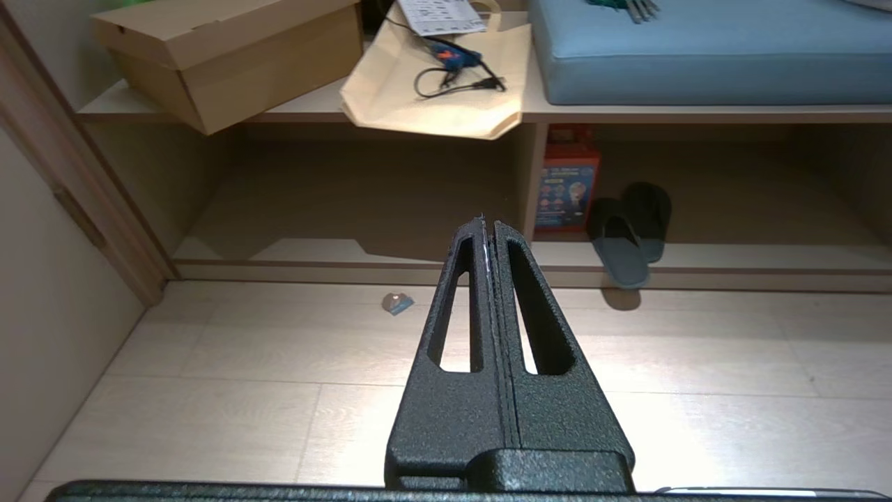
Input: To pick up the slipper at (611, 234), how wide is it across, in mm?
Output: 90 millimetres
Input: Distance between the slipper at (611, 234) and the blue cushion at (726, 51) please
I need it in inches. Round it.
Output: 17 inches
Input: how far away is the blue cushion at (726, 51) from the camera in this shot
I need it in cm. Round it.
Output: 69 centimetres
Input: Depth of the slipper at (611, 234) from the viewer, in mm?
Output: 1009 millimetres
